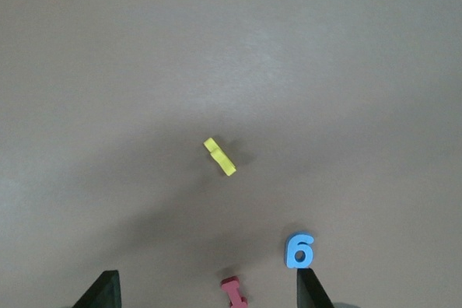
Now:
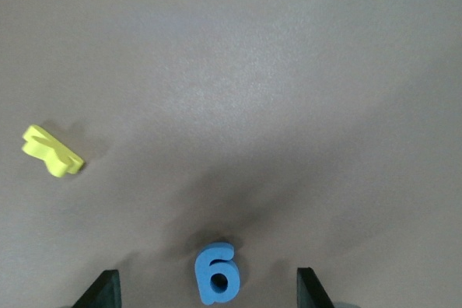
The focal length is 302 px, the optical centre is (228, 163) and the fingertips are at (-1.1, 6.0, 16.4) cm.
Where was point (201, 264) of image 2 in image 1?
[292, 243]
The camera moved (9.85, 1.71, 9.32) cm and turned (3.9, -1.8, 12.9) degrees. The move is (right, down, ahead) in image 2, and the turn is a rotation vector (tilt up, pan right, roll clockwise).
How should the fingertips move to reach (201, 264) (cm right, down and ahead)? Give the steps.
In image 1: (292, 243)
Lens distortion: small
Corrected for the turn = (292, 243) rotated by (-3.9, 1.8, -12.9) degrees = (322, 248)
Shift in x = 322 - 201 = 121 px
Pixels from centre = 322 - 228 = 94 px
Depth = (focal length · move right - pixels from centre · move ahead) / shift = (302 · 9.85 - 94 · 9.32) / 121 = (2974.7 - 876.08) / 121 = 2098.62 / 121 = 17.3 cm
Right of the camera = (x - centre x) · depth / focal length = (201 - 228) · 17.3 / 302 = -1.5 cm
Down from the camera = (y - centre y) · depth / focal length = (264 - 163) · 17.3 / 302 = 5.8 cm
Offset = (right, down, depth) - fingertips = (-1.5, 5.8, 17.3) - (-1.1, 6.0, 16.4) = (-0.4, -0.2, 0.9) cm
Between the fingers? maybe
